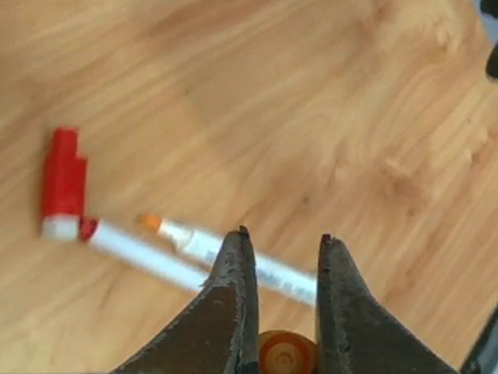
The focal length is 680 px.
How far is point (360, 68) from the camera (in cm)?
38.3
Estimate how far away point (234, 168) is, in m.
0.311
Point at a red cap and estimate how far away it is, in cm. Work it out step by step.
Position in the image: (64, 165)
Endpoints: (62, 216), (67, 128)
Span in the image = √((67 − 62)² + (216 − 128)²) = 88 px
Actual span ≈ 3.2 cm
Depth = focal length × actual span / span in the image = 680 × 3.2 / 88 = 24.7 cm
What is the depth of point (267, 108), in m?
0.330
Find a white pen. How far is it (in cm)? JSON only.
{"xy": [198, 244], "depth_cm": 28.6}
